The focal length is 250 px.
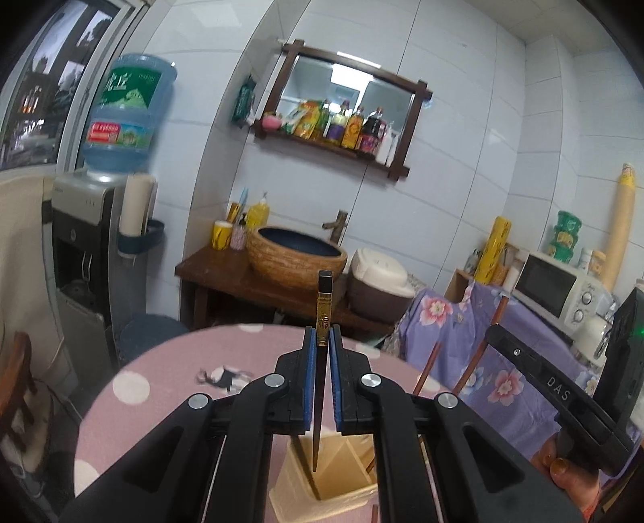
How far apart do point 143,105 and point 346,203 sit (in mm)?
959

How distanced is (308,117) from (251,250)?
25.12 inches

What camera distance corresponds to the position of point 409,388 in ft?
1.70

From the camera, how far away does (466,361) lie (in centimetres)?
90.6

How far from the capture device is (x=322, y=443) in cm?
20.5

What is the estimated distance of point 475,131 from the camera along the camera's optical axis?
1.02 metres

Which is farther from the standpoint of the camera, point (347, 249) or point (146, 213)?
point (347, 249)

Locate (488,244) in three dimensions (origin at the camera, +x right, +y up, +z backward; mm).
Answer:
(847, 131, -1051)

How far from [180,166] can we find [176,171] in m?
0.03

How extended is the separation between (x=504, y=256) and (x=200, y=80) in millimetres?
1561

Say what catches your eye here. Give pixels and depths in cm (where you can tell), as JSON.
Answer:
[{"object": "cream utensil holder", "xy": [334, 491]}, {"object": "basin", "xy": [296, 257], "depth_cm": 77.5}, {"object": "water dispenser", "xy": [84, 249]}, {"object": "dark chopstick", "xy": [324, 305]}, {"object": "microwave", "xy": [559, 289]}]

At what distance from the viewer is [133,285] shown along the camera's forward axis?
0.71 metres

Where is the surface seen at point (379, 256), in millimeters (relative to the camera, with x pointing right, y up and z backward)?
(211, 51, -906)

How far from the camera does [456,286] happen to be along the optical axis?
1257 millimetres

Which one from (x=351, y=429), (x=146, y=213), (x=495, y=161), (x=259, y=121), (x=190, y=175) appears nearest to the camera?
(x=351, y=429)

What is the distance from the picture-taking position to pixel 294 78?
94.2 cm

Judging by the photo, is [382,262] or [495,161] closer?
[382,262]

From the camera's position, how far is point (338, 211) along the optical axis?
1161mm
